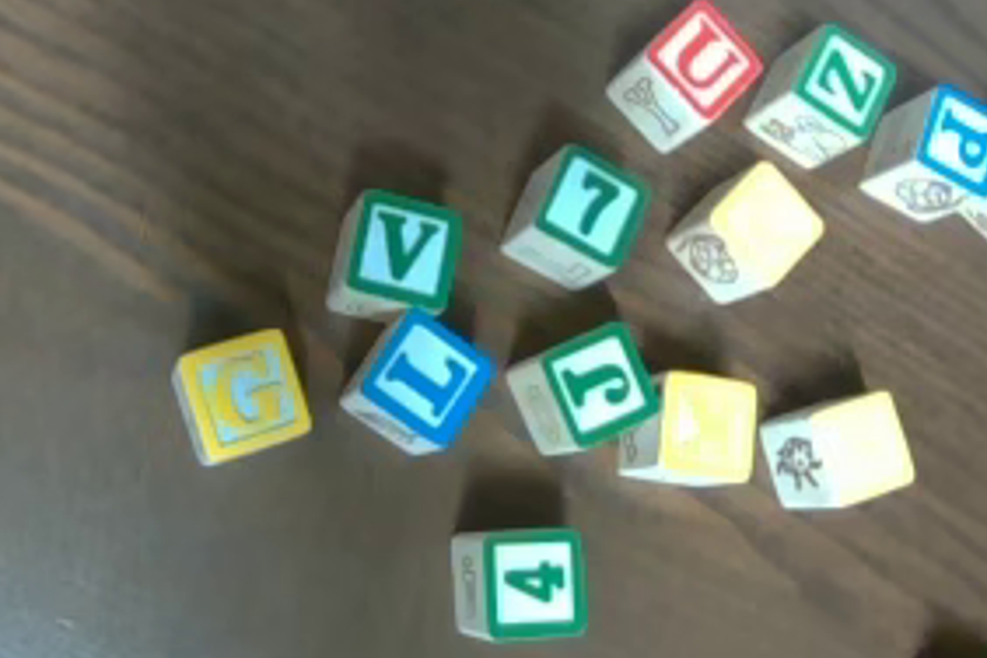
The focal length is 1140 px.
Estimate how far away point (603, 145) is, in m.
0.375
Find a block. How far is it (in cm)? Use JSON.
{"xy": [236, 379], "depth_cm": 31.0}
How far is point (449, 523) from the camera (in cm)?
35.2
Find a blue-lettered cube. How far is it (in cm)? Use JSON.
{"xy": [414, 393], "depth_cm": 32.1}
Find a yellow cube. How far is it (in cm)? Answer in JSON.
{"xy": [750, 232], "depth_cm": 34.9}
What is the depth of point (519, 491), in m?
0.358
